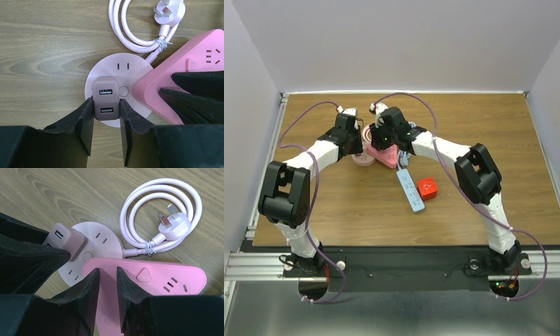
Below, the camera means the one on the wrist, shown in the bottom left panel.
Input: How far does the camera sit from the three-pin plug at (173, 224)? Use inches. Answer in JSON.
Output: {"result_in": 6.7}
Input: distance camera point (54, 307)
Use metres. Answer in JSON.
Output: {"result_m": 0.043}
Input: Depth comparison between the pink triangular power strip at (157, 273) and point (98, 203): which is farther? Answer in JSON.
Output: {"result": "point (98, 203)"}
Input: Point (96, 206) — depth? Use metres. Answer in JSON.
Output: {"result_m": 0.224}
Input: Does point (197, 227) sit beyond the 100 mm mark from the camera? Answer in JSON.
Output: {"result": true}
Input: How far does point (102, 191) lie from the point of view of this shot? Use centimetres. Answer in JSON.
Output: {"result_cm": 22.2}
